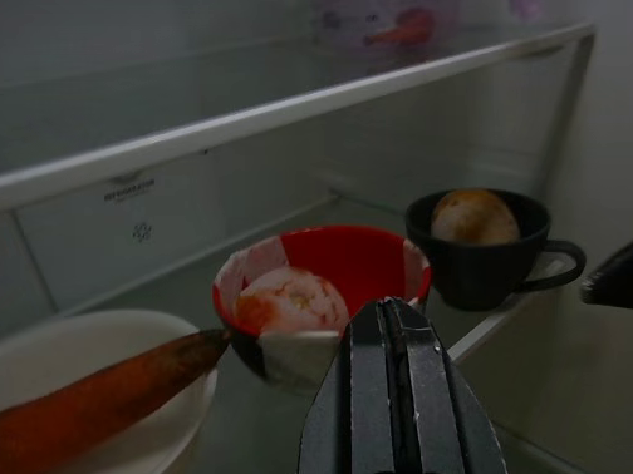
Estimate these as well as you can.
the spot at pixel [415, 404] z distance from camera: 7.1cm
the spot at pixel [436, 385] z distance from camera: 7.4cm
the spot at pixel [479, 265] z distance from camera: 31.9cm
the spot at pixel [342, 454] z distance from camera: 6.7cm
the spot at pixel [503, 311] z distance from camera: 34.6cm
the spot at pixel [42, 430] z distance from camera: 23.6cm
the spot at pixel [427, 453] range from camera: 6.5cm
